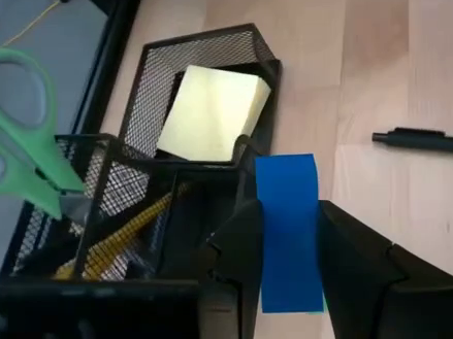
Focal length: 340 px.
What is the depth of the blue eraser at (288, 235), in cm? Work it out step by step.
True size ≈ 5.2 cm
Edges: (285, 155), (292, 312)
Size in the image = √((292 − 285)² + (312 − 155)²) = 157 px
Depth = focal length × true size / size in the image = 340 × 5.2 / 157 = 11.3 cm
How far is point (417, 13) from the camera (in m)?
0.248
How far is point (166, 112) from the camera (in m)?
0.304
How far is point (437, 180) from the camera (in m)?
0.205
